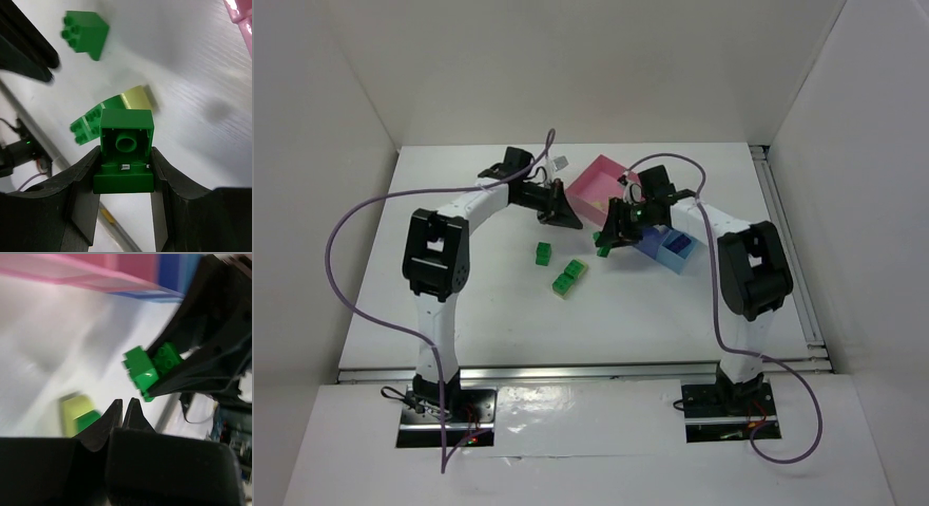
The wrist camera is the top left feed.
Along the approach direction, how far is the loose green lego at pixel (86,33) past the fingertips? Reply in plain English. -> Around 13.1cm to go.
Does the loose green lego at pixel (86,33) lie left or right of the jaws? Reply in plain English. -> Looks like left.
